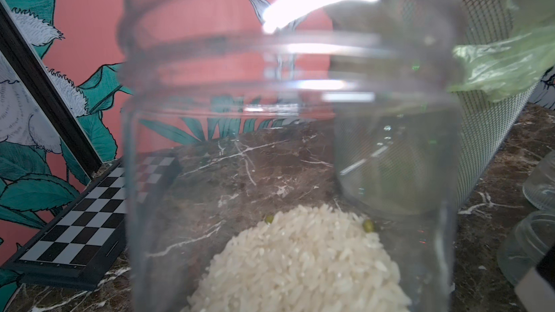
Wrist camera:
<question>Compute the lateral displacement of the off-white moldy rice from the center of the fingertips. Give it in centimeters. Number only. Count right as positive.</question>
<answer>0.5</answer>
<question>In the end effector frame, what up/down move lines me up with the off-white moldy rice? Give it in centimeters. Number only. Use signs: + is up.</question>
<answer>3.8</answer>
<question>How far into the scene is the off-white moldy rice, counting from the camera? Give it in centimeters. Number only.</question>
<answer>5.5</answer>
